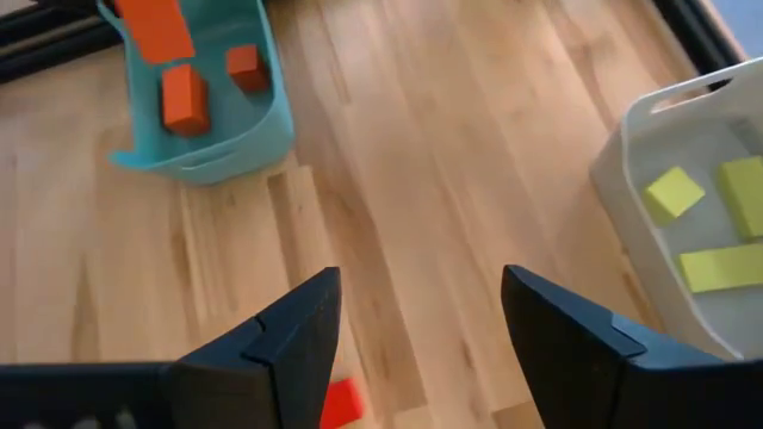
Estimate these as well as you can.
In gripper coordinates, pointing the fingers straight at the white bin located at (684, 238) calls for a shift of 0.228 meters to the right and 0.071 meters down.
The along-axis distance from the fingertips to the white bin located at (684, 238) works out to 0.188 meters.
